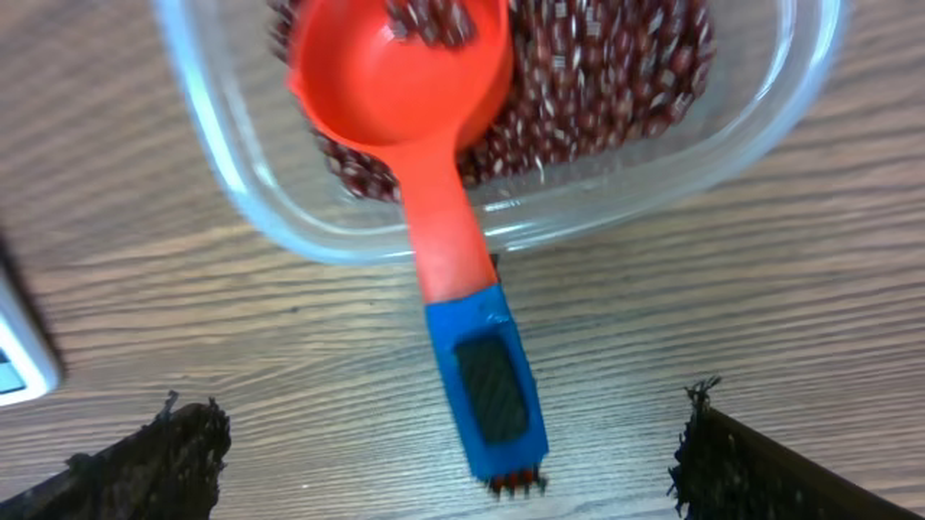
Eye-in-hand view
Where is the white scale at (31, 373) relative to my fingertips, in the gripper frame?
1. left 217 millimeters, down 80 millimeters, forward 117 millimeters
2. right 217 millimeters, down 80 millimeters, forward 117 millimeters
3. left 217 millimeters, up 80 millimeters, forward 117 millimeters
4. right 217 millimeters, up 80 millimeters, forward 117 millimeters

1.

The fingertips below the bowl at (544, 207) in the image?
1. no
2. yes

2.

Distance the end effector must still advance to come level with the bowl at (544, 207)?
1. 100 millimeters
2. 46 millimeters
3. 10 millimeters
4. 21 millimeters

2.

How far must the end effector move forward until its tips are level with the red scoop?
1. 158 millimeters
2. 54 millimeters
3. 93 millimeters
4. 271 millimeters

3.

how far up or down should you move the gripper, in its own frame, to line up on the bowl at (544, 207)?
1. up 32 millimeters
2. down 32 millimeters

1.

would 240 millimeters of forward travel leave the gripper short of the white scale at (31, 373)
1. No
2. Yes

1.

